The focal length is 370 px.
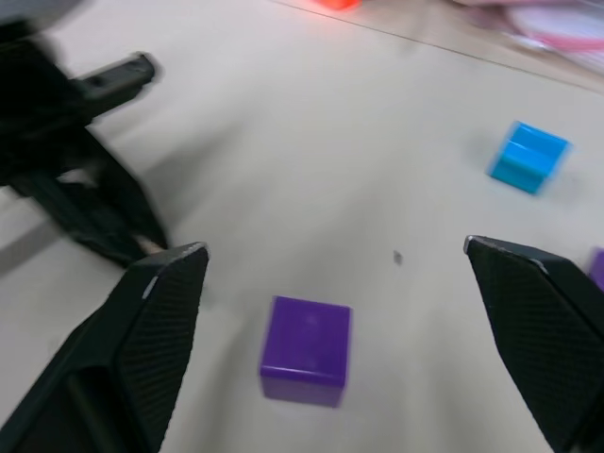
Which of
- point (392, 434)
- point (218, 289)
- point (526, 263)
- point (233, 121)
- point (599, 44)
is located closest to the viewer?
point (526, 263)

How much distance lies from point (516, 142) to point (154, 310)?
22.2cm

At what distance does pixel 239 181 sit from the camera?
0.211 metres

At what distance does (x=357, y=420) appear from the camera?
0.426 ft

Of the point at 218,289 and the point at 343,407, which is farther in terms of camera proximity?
the point at 218,289

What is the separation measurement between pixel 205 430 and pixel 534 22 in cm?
42.3

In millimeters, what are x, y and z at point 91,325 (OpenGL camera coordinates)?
(-35, -17, -61)

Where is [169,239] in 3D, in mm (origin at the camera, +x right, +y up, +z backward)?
(-65, -8, -181)

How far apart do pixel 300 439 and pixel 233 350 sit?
1.62 inches

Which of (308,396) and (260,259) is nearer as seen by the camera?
(308,396)

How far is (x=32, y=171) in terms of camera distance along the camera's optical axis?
0.145 meters

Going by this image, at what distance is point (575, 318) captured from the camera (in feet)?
0.204

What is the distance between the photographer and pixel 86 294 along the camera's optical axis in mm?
160

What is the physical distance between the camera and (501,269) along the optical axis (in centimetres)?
8.5

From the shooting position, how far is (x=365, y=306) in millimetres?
153

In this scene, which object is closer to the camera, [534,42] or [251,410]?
[251,410]

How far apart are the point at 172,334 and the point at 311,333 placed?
0.061 meters

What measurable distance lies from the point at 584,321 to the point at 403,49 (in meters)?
0.321

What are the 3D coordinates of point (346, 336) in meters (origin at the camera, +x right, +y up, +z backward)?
(0.015, -0.038, -0.125)

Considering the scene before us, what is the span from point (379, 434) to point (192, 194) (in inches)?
5.75

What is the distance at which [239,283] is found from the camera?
16.6cm

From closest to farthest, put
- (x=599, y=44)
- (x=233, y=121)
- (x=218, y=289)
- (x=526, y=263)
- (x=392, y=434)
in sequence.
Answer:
(x=526, y=263) → (x=392, y=434) → (x=218, y=289) → (x=233, y=121) → (x=599, y=44)

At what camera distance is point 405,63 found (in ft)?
1.016
